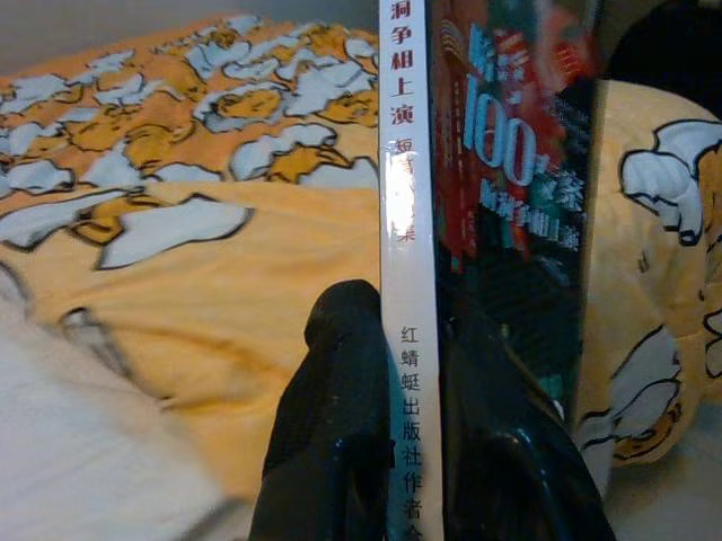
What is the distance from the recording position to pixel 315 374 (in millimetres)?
71

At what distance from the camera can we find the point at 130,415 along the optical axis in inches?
12.96

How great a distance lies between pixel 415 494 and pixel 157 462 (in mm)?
285

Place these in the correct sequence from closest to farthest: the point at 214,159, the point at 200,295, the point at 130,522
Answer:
the point at 130,522 → the point at 200,295 → the point at 214,159

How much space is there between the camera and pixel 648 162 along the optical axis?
473 millimetres

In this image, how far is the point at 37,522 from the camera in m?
0.28

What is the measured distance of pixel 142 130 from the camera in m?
0.69

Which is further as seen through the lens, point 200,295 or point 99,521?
point 200,295

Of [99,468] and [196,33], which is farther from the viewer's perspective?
[196,33]

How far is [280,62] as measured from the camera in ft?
2.78

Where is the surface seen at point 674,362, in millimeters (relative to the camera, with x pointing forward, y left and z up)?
(461, -309, -92)

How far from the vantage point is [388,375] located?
2.87 inches

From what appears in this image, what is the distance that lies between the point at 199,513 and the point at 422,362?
0.27 m

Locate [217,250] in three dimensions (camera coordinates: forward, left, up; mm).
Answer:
(382, 123, 16)

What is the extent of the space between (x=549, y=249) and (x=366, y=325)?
120 mm

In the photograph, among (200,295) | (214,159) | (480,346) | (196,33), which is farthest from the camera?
(196,33)

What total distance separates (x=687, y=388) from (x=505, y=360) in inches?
24.50

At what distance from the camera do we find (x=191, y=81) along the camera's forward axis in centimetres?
82.8

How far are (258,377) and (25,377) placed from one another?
0.702 ft

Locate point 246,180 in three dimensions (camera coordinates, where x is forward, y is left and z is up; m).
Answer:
(0.524, 0.135, 0.102)

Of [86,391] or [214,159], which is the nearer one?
[86,391]

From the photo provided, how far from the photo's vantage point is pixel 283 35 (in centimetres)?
97.3

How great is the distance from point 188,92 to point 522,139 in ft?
2.51
